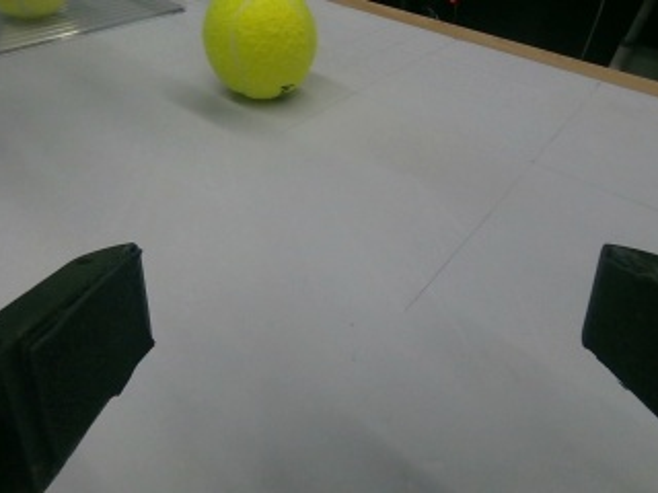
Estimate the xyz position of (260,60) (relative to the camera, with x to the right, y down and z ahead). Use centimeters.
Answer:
(-3.7, -10.0, 24.0)

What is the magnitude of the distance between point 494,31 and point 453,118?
1.557 metres

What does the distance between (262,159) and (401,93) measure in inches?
4.68

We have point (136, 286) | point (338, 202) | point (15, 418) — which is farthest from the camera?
point (338, 202)

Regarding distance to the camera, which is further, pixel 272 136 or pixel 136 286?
pixel 272 136

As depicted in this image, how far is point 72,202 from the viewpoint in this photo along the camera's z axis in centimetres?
19.5

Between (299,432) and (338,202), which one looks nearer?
(299,432)

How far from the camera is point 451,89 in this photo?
0.303 meters

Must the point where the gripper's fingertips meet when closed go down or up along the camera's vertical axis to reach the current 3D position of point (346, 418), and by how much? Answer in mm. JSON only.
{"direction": "down", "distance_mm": 44}

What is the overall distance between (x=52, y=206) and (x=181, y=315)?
0.290ft

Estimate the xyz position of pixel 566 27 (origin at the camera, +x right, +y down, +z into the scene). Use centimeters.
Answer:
(74.0, -68.3, 138.4)

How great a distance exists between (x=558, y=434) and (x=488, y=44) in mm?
388

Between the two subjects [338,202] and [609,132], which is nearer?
[338,202]

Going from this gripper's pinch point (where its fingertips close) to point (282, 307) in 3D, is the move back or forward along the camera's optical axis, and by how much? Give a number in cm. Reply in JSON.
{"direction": "forward", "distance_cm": 4.7}

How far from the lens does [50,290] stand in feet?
0.227

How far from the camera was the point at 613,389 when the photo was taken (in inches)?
5.62

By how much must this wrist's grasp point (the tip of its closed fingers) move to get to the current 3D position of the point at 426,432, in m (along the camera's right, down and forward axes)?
(0.020, 0.048, 0.017)

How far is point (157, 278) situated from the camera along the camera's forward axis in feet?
0.545

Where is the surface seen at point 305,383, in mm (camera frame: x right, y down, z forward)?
(-7, 42, 139)

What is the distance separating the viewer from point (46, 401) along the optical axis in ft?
0.196

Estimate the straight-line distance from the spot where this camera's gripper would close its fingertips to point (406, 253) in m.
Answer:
0.075

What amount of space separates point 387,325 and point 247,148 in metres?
0.128

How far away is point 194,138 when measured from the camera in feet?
0.782

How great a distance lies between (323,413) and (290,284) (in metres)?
0.052

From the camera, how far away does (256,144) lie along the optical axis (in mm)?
237

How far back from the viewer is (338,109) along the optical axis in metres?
0.272

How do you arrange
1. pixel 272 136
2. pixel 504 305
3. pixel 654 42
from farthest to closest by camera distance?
1. pixel 654 42
2. pixel 272 136
3. pixel 504 305
